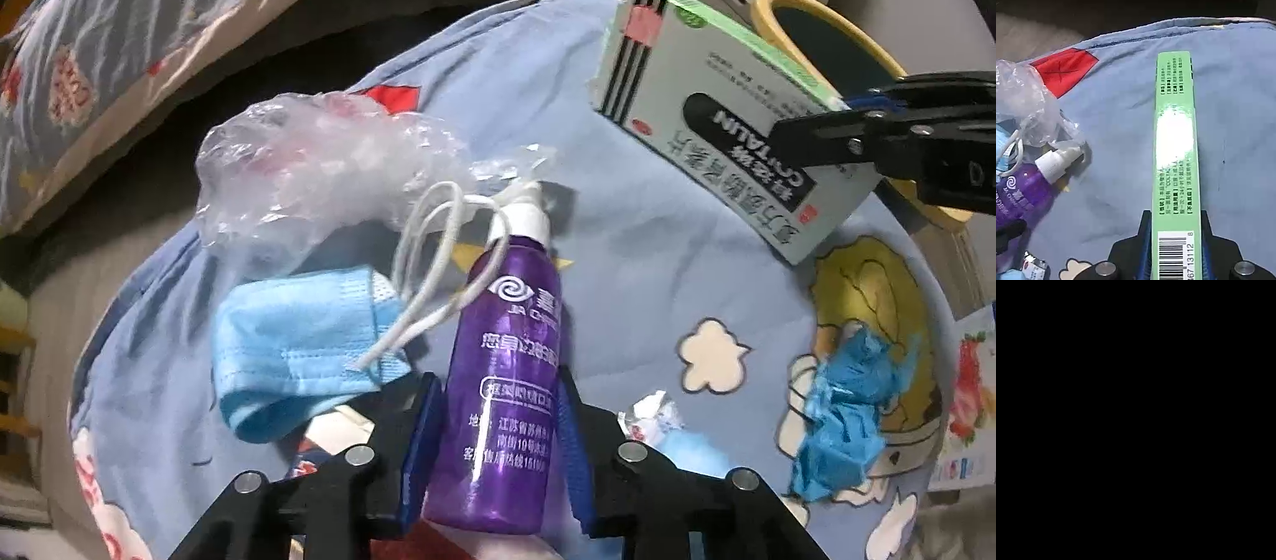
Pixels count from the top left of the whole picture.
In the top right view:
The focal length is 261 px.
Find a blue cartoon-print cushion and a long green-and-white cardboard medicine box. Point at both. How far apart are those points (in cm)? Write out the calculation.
Blue cartoon-print cushion: at (1262, 117), depth ≈ 17.7 cm
Long green-and-white cardboard medicine box: at (1175, 151), depth ≈ 10.8 cm
Difference across the image ≈ 6.8 cm
Depth difference = 17.7 − 10.8 = 6.9 cm
Distance = √(difference across the image² + depth difference²) = √(6.8² + 6.9²) = 9.7 cm
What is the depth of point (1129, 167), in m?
0.183
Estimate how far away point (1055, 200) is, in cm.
18.6
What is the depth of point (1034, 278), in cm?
15.9
